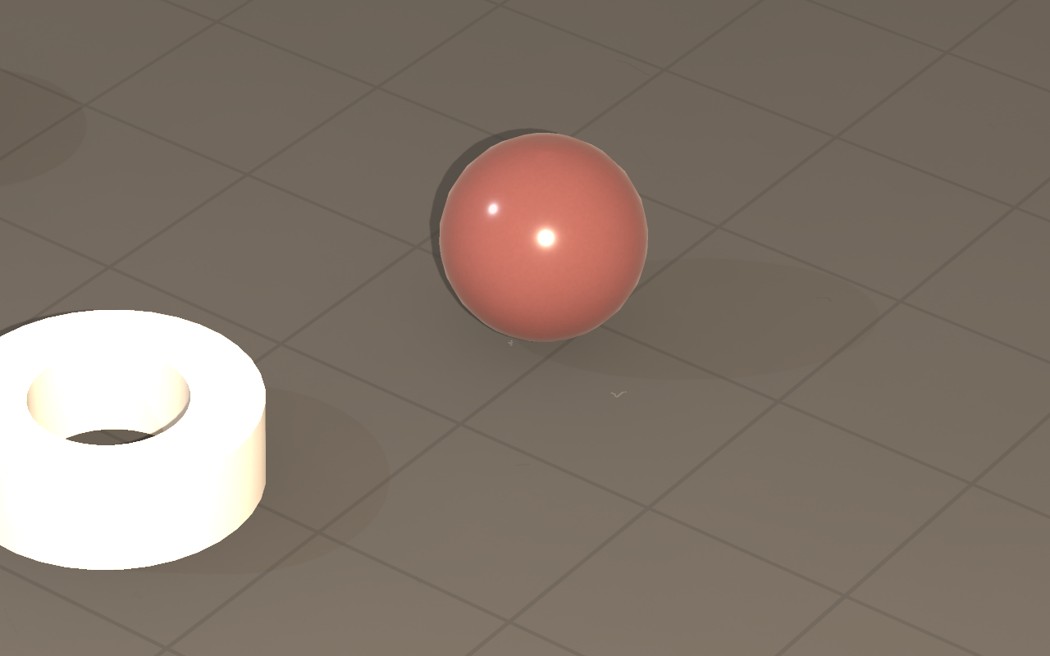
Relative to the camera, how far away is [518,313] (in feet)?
3.17

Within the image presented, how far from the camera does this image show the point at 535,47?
1083 millimetres

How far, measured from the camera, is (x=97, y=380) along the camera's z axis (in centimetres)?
95.0

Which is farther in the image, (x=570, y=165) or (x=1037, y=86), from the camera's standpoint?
(x=1037, y=86)

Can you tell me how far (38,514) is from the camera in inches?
35.98

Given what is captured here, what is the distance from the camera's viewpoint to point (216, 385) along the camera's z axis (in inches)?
36.90

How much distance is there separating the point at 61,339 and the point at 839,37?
0.744 feet

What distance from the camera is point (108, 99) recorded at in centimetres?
106.0

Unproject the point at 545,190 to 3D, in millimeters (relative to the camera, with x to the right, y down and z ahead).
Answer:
(4, -28, 960)

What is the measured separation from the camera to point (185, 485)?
0.91 m

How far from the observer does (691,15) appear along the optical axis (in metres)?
1.10

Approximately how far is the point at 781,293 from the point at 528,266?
0.07 metres

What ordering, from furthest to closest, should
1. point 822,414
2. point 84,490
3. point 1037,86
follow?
point 1037,86, point 822,414, point 84,490

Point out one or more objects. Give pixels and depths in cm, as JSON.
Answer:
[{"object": "ball", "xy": [543, 237], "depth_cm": 95.8}]

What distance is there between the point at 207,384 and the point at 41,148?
0.12 m

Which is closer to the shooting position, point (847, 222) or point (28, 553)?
point (28, 553)

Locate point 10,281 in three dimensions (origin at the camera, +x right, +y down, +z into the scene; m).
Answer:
(-0.108, -0.010, 1.000)

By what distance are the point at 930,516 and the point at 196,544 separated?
0.473ft
